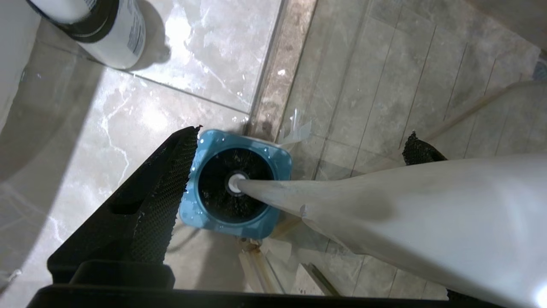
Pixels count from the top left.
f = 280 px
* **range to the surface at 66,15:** 22.4 cm
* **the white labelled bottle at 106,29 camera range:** 27.1 cm
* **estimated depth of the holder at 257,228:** 28.7 cm
